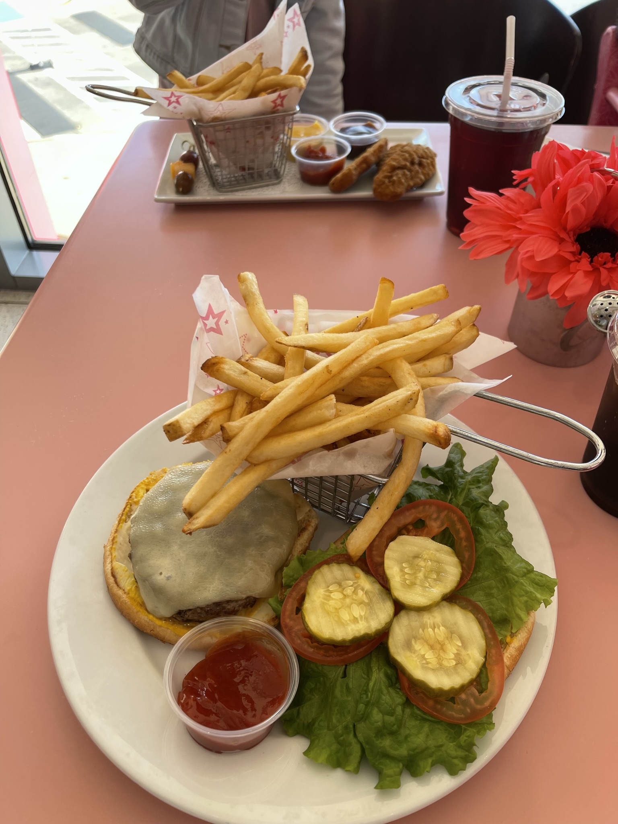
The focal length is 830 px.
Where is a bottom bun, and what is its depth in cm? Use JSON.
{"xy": [131, 588], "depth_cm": 41.6}
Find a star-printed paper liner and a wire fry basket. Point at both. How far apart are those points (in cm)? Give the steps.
Star-printed paper liner: at (246, 338), depth ~ 44.8 cm
Wire fry basket: at (362, 485), depth ~ 43.0 cm
Offset across the image ~ 9.9 cm
Depth offset = 44.8 - 43.0 = 1.8 cm
Total distance = sqrt(offset across the image**2 + depth offset**2) = sqrt(9.9**2 + 1.8**2) = 10.1 cm
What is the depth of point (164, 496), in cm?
43.1
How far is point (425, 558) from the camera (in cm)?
39.2
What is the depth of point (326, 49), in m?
0.878
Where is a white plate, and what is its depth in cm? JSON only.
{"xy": [288, 181], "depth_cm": 71.6}
